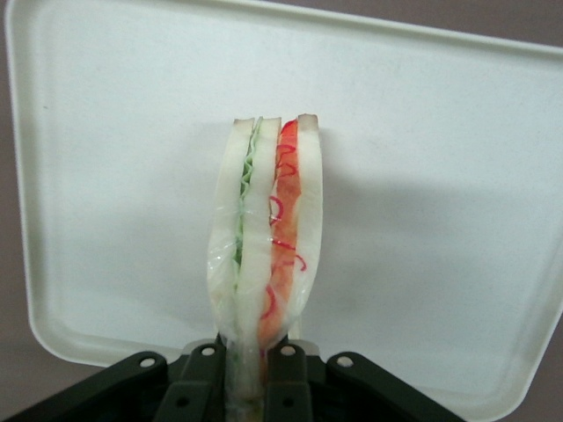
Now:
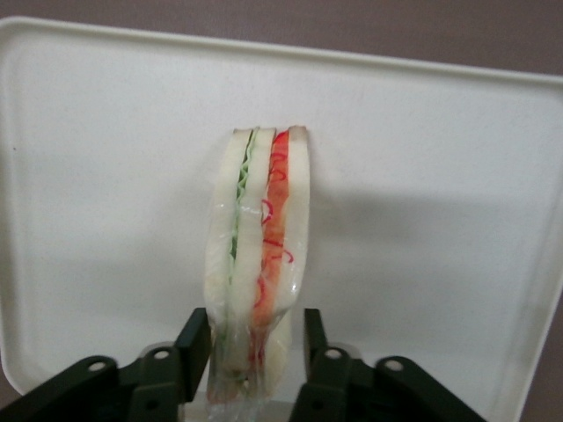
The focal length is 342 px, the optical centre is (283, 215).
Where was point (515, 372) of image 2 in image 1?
[517, 368]
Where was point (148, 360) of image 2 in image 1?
on the gripper
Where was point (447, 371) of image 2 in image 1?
[451, 362]
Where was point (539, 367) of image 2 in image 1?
[542, 366]
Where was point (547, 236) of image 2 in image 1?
out of view
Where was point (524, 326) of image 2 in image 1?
[532, 324]
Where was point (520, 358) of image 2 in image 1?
[524, 355]
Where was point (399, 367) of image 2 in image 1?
on the gripper
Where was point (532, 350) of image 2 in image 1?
[537, 348]
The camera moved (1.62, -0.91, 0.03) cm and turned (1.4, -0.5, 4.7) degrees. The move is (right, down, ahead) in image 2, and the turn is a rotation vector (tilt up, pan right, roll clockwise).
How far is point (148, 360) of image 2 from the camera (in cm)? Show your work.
Match in image 1: it moves with the camera, so can't triangulate
Depth ≈ 11.3 cm
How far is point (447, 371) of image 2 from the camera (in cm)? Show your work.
Match in image 1: (451, 362)
Lens distortion: small
Without the rotation = (451, 362) rotated by (-1.4, 0.5, -4.7) degrees = (469, 358)
Shift in x = 469 − 447 = 22 px
Pixels from centre = 469 − 283 = 186 px
Depth = (focal length × move right − pixels from centre × move ahead) / shift = (342 × 1.62 − 186 × 0.03) / 22 = (554.04 − 5.58) / 22 = 548.46 / 22 = 24.9 cm
